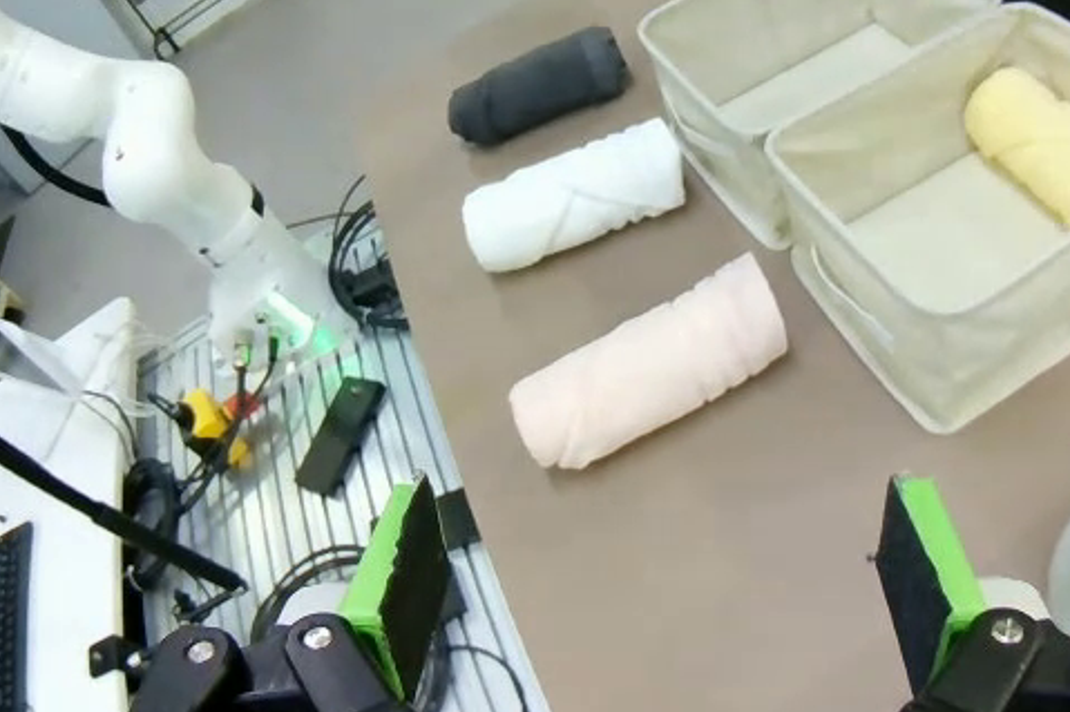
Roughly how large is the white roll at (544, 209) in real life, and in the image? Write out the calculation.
Physical span ≈ 20.9 cm
Endpoints: (467, 239), (679, 157)
Span in pixels = √((679 − 467)² + (239 − 157)²) = 227 px
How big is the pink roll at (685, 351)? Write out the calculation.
Physical span ≈ 20.8 cm
Endpoints: (526, 441), (773, 302)
Span in pixels = √((773 − 526)² + (441 − 302)²) = 283 px
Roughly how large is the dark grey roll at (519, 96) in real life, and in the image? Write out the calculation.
Physical span ≈ 20.8 cm
Endpoints: (449, 125), (621, 54)
Span in pixels = √((621 − 449)² + (125 − 54)²) = 186 px
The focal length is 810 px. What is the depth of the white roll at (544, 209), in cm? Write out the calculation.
Depth = focal length × physical span / span in pixels = 810 × 20.9 / 227 = 74.6 cm
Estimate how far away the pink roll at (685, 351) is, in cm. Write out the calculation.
Depth = focal length × physical span / span in pixels = 810 × 20.8 / 283 = 59.5 cm
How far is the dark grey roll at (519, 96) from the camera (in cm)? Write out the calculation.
Depth = focal length × physical span / span in pixels = 810 × 20.8 / 186 = 90.6 cm
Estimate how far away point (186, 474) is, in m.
0.921
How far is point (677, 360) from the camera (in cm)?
59.0
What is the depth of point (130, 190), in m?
0.742
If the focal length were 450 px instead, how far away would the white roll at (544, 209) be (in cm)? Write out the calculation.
Depth = focal length × physical span / span in pixels = 450 × 20.9 / 227 = 41.4 cm
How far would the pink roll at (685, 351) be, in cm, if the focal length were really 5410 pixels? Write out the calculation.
Depth = focal length × physical span / span in pixels = 5410 × 20.8 / 283 = 397.6 cm
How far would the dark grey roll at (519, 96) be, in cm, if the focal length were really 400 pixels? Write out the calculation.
Depth = focal length × physical span / span in pixels = 400 × 20.8 / 186 = 44.7 cm
